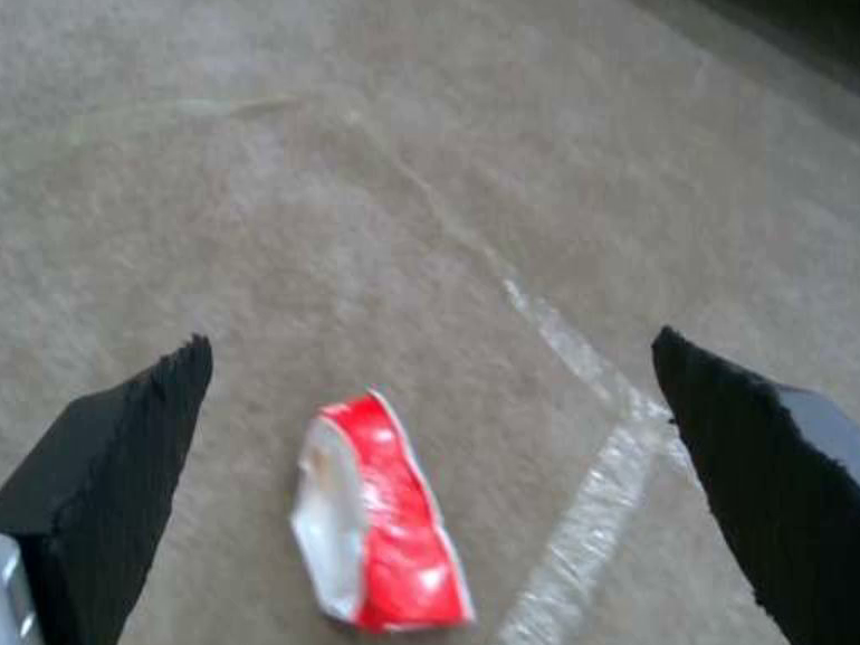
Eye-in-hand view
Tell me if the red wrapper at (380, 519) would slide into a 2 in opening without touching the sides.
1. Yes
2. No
2.
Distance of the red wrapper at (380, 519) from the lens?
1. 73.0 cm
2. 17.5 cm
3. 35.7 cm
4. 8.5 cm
3.
